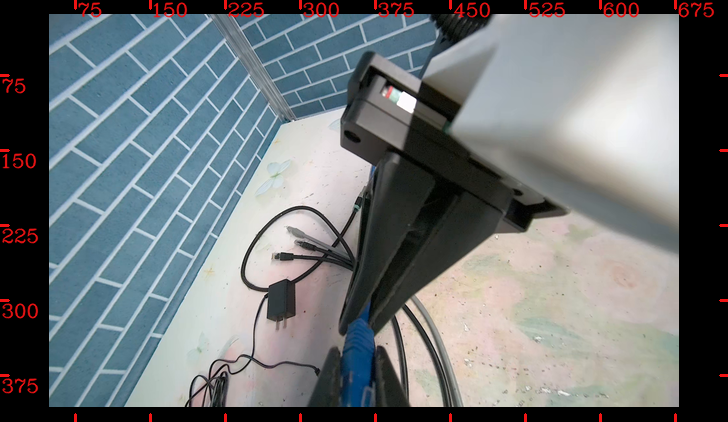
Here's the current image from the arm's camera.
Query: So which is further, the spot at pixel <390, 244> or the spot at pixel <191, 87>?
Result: the spot at pixel <191, 87>
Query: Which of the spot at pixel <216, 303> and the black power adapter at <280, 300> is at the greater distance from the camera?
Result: the spot at pixel <216, 303>
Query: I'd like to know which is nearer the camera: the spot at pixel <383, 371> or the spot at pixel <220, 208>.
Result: the spot at pixel <383, 371>
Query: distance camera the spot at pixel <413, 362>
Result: 0.248 meters
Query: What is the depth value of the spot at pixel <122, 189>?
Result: 0.395 meters
